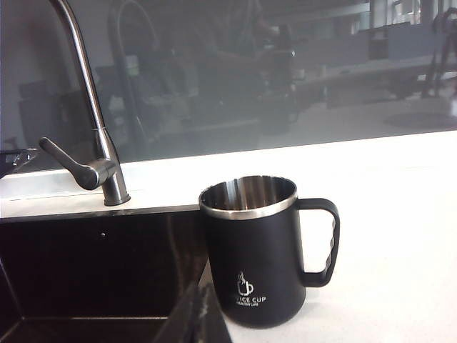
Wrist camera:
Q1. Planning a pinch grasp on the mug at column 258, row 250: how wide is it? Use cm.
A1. about 10.8 centimeters

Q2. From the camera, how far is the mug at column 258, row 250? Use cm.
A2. about 24.6 centimeters

